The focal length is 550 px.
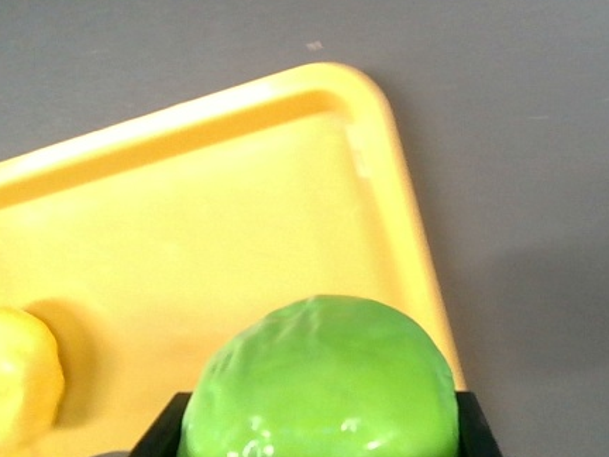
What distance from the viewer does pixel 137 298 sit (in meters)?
0.36

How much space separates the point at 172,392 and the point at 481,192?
0.767ft

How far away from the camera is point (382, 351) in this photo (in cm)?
12.5

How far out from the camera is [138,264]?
0.35 meters

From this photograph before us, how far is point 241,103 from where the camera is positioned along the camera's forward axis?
0.30 metres

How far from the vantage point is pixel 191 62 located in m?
0.33

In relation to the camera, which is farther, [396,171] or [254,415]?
[396,171]

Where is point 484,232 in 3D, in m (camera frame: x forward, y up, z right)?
(0.309, -0.002, 0.104)

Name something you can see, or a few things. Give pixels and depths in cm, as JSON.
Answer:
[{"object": "apple", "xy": [316, 419], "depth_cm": 10.9}, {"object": "tray", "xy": [176, 229], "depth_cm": 34.5}]

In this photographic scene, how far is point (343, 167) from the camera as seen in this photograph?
12.45 inches

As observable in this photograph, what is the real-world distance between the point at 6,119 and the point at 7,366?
151 millimetres

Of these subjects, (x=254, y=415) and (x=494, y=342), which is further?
(x=494, y=342)

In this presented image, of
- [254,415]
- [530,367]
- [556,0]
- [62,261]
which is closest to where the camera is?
[254,415]

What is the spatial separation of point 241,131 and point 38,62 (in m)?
0.13

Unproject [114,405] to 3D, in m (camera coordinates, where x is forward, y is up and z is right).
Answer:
(0.373, -0.118, -0.126)

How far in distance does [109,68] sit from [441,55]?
19.7 cm

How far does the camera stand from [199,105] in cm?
30.7

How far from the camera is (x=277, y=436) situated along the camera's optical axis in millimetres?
108
